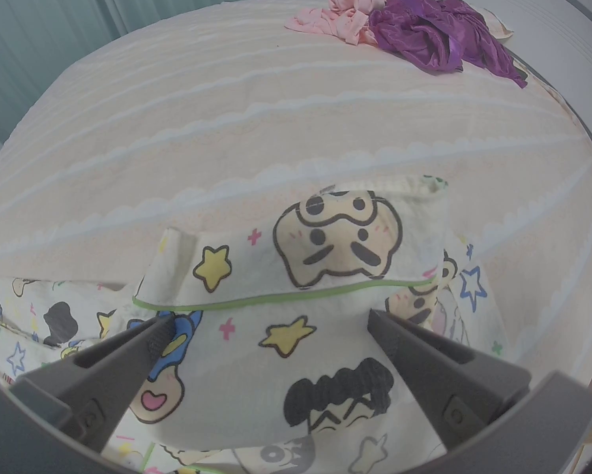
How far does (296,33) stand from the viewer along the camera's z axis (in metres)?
0.25

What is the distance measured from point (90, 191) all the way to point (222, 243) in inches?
5.72

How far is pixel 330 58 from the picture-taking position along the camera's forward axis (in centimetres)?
20.1

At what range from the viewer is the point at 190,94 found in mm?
167

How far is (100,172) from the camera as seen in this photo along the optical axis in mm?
126

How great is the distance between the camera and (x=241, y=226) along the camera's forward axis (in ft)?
0.36

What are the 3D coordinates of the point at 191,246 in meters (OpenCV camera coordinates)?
(-0.052, 0.006, 0.094)

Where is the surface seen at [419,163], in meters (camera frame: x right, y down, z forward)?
(0.091, -0.051, 0.133)

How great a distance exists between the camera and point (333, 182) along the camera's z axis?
124 mm

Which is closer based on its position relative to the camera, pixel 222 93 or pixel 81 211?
pixel 81 211

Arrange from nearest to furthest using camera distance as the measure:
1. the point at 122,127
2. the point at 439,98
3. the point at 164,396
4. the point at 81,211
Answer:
the point at 164,396 < the point at 81,211 < the point at 122,127 < the point at 439,98

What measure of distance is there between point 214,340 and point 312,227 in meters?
0.07

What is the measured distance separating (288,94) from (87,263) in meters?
0.21

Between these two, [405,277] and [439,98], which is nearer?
[405,277]

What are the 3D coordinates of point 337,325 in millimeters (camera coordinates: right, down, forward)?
(19, 40, 89)

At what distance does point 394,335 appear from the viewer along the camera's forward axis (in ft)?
0.25

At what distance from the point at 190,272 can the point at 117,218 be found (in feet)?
0.27

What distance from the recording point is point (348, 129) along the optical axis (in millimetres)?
144

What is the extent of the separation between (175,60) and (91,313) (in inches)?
14.19

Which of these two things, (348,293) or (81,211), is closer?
(348,293)

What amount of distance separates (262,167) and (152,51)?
1.470 feet

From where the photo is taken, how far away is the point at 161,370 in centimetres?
7.1

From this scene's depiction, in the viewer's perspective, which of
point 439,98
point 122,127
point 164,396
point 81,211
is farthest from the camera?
point 439,98
